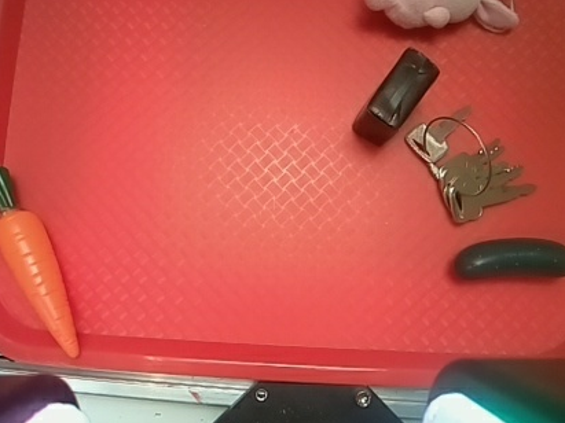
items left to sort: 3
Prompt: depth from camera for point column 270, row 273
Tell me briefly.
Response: Close to 271 millimetres.

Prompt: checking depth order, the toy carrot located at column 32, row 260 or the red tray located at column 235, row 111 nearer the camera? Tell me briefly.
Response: Looks like the toy carrot.

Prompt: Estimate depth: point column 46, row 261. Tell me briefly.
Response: Approximately 249 millimetres.

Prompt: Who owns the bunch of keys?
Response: I can't tell from a photo.

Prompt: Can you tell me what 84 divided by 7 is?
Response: 84 divided by 7 is 12.

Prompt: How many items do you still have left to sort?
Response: There are 3 items left to sort.

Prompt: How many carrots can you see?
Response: I can see one carrot.

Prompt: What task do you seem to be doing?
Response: Possibly picking objects from a tray.

